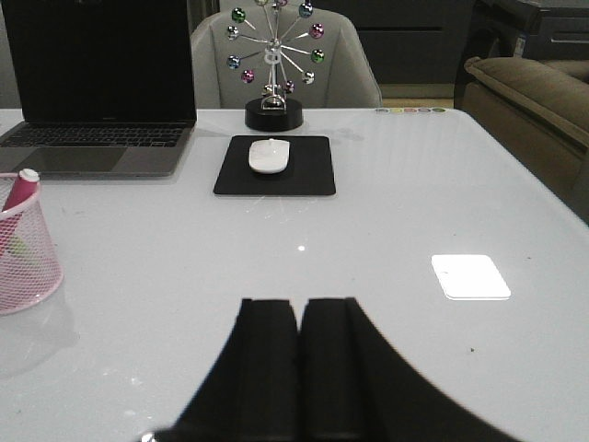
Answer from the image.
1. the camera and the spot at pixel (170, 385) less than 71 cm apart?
yes
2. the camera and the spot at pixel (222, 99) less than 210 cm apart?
yes
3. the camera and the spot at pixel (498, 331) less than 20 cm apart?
no
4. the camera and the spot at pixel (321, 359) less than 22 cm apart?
yes
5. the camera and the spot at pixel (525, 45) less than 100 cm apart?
no
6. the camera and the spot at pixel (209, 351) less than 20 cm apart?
no
